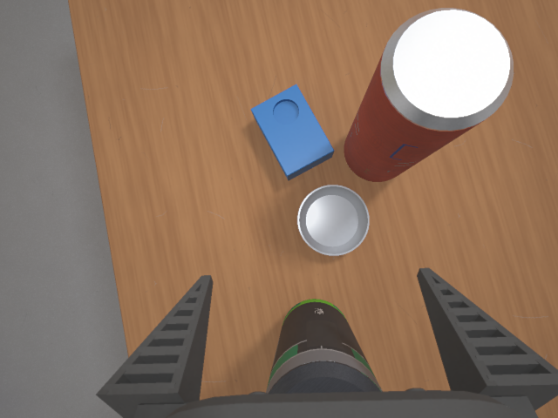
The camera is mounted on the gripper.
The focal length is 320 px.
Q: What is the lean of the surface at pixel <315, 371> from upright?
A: Approx. 45 degrees.
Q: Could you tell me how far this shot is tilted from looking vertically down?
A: Approx. 7 degrees.
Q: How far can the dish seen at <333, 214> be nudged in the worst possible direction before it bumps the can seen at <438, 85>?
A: Approx. 1.4 centimeters.
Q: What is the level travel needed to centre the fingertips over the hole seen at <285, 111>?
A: Approx. 11.2 centimeters.
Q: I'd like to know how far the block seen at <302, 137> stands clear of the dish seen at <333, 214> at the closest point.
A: Approx. 1.9 centimeters.
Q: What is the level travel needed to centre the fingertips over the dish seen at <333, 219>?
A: Approx. 3.3 centimeters.
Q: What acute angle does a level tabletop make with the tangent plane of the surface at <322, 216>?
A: Approx. 0 degrees.
